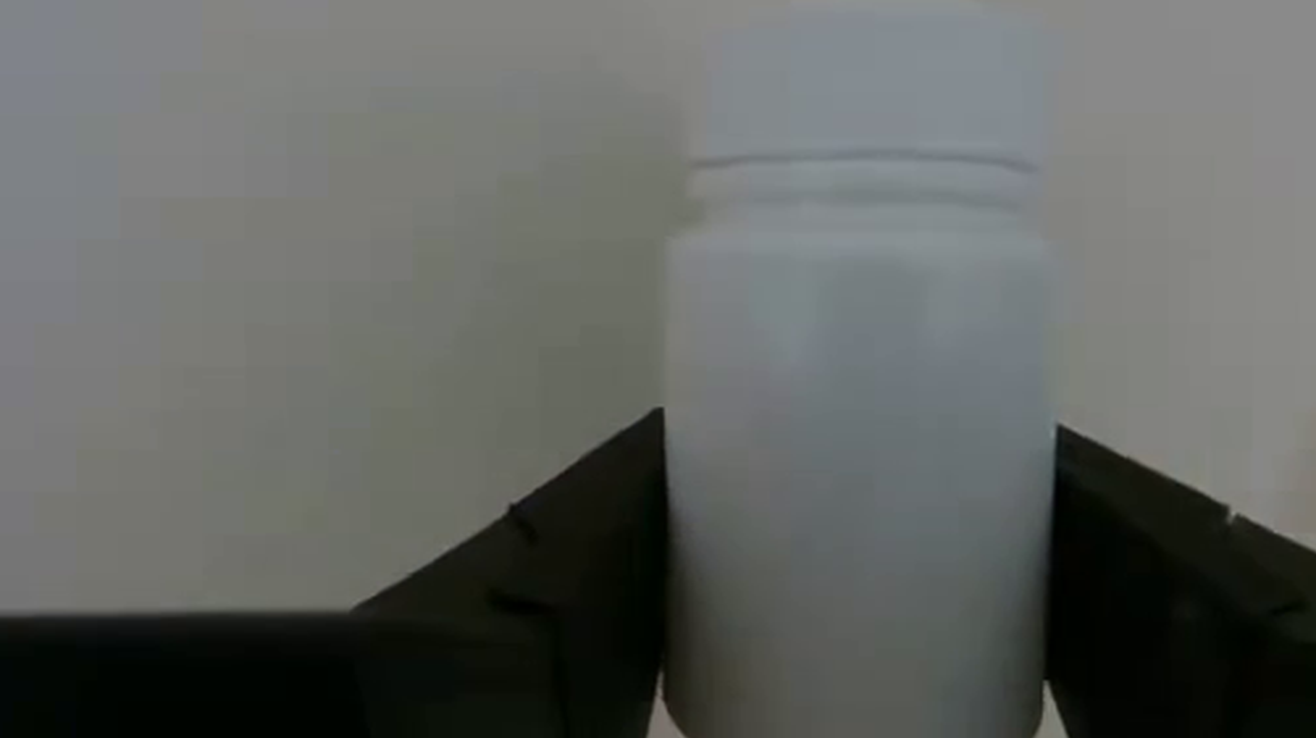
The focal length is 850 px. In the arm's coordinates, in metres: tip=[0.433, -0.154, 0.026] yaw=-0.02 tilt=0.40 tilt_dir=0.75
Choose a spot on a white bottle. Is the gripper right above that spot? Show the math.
White bottle: pixel (868, 382)
Spot straight below the gripper: (834, 439)
Offset right in the picture ~ -0.010 m (measured parallel to the ground, though from here the point appears right of the landing spot)
Offset up in the picture ~ 0.014 m
Picture right, in the arm's axes = (cos(yaw), sin(yaw)) = (cos(-0.02), sin(-0.02)) = (1.000, -0.020)
Picture up, in the arm's axes = (-sin(yaw), cos(yaw)) = (0.020, 1.000)
Move = offset right * picture right + offset up * picture up = -0.010 * (1.000, -0.020) + 0.014 * (0.020, 1.000) = (-0.010, 0.014) m
New position = tip + move = (0.433, -0.154) + (-0.010, 0.014) = (0.423, -0.140) m
Distance to move = sqrt((-0.010)**2 + 0.014**2) = 0.017 m
Lined up (within 0.02 m)? 0.017 < 0.02, so yes
